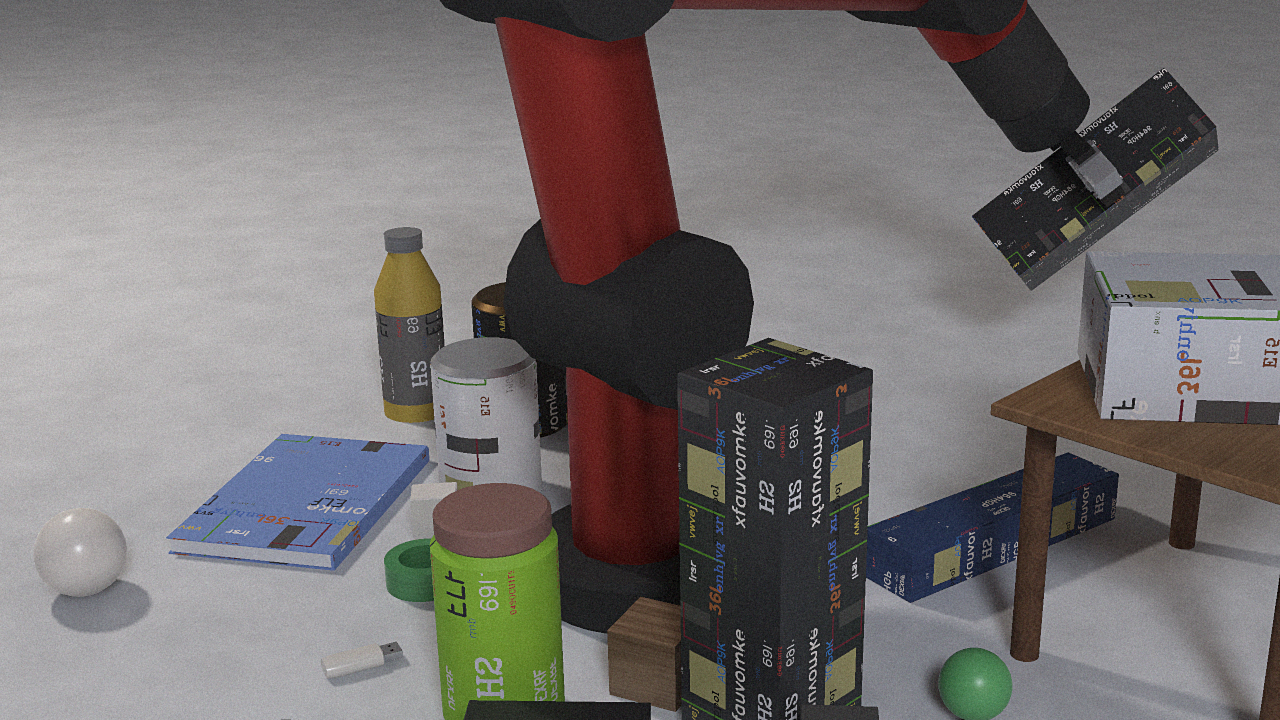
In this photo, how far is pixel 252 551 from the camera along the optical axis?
3.420 feet

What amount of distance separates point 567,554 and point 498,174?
3.682ft

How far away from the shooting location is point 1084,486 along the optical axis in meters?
1.044

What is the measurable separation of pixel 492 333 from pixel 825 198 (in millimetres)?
784

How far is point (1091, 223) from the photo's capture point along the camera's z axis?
123.9cm

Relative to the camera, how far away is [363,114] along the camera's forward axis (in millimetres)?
2394

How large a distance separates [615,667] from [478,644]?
0.098 metres

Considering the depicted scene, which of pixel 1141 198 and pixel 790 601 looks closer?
pixel 790 601

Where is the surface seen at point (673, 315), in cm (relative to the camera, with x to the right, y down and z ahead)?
(1.9, -2.5, 88.5)

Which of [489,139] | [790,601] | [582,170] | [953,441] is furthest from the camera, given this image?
[489,139]

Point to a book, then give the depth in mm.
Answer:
(301,502), 1099 mm

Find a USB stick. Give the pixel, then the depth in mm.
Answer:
[359,659], 909 mm

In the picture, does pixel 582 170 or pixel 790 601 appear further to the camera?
pixel 582 170

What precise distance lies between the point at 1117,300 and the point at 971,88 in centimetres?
41.6

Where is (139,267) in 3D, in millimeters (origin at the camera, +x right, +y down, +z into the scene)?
(-539, -100, 1674)

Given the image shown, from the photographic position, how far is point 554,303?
0.908 meters

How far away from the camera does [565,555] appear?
96.9cm

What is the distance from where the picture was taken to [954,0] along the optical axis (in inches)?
42.70

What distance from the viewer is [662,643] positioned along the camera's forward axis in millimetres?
857
